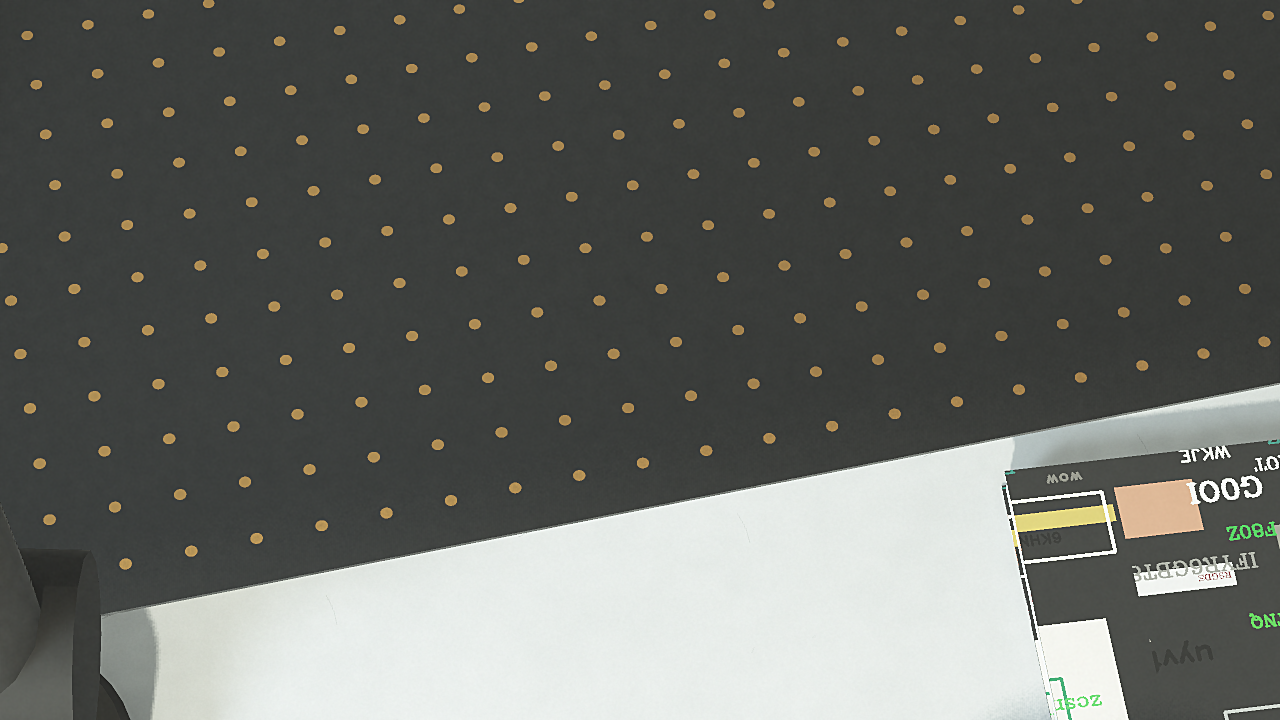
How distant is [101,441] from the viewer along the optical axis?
2.615 m

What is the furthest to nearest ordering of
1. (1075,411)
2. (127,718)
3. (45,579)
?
(1075,411) > (127,718) > (45,579)

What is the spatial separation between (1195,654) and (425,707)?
32.2 centimetres

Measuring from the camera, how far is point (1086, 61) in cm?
279.0

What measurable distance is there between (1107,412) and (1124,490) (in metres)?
0.993

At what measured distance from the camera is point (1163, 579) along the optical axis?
1.631 m

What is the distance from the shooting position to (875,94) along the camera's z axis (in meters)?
2.772

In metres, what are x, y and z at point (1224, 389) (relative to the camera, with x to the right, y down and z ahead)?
(0.401, 0.020, 2.651)

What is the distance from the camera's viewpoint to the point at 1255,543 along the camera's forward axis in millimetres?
1641

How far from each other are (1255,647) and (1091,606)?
2.76 inches

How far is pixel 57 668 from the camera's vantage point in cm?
144.0

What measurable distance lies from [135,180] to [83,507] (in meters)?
0.263

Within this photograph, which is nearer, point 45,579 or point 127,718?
point 45,579

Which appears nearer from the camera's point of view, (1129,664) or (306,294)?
(1129,664)

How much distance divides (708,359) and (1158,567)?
3.412ft

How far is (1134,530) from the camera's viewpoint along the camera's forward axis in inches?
64.69

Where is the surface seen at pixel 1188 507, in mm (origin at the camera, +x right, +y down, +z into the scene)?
(234, 63, 1649)

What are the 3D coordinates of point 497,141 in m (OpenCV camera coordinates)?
(-0.101, -0.155, 2.746)

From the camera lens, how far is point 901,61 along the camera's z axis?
2787mm

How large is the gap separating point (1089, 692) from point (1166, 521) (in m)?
0.089

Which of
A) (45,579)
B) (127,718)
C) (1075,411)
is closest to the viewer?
(45,579)

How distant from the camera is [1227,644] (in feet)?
5.302

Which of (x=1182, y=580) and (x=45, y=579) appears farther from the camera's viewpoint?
(x=1182, y=580)
